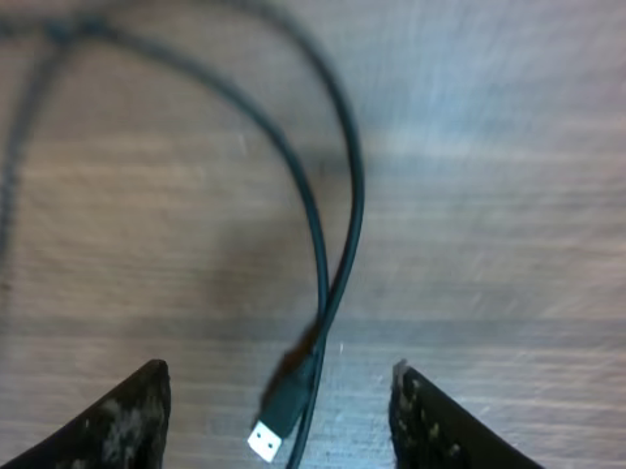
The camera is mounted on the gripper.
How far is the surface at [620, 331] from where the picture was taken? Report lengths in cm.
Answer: 15.5
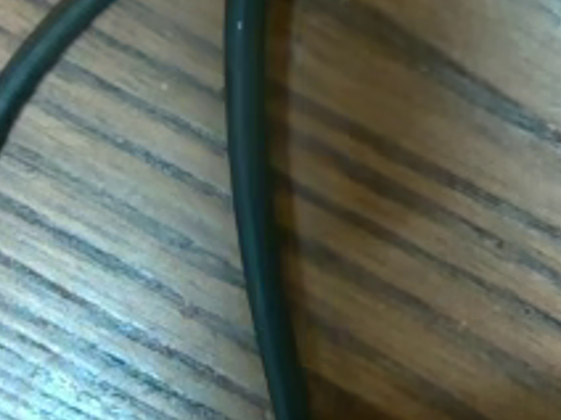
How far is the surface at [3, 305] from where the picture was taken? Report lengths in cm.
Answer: 9.6
